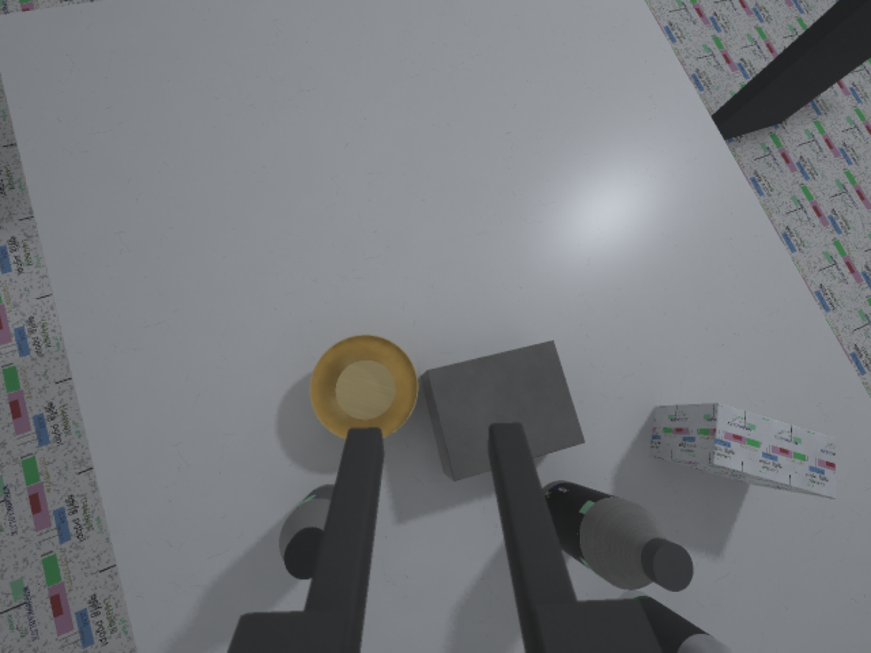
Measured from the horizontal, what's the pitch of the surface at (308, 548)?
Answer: 0 deg.
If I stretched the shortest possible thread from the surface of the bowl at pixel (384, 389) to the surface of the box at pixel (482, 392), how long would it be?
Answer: 0.3 inches.
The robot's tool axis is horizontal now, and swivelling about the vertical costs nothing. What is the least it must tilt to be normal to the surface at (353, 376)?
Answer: 90 deg.
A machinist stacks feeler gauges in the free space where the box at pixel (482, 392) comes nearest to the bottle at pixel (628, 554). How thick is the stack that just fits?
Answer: 1.6 inches.
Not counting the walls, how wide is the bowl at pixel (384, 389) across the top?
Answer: 4.1 inches.
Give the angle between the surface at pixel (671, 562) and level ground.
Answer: 0 deg.
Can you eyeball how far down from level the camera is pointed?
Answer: 75 deg.
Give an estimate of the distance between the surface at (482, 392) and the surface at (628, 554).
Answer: 6.7 inches.
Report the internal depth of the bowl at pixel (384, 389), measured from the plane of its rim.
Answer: 1.3 inches.
